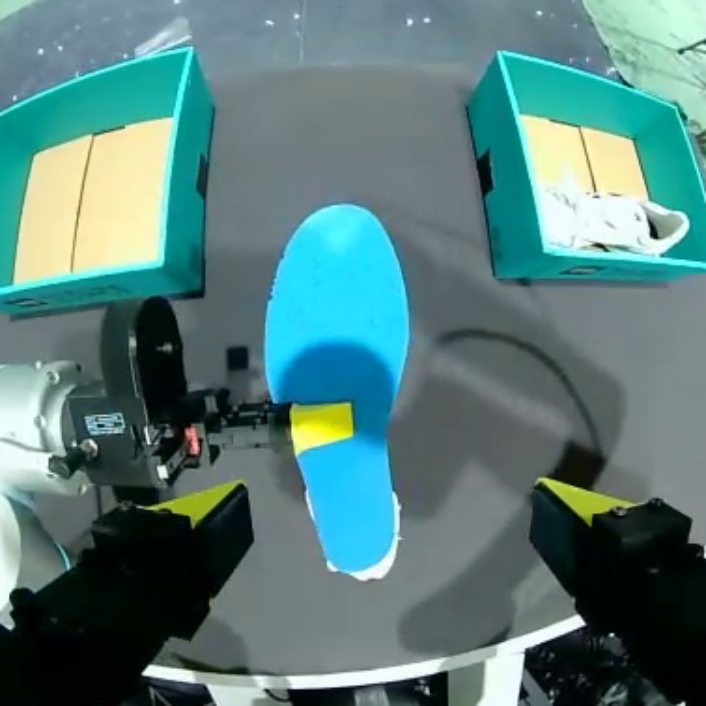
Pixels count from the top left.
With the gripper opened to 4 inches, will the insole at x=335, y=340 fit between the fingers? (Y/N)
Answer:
Y
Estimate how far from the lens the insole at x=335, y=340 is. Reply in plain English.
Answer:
From the viewpoint of this photo, the insole at x=335, y=340 is 9.2 inches away.
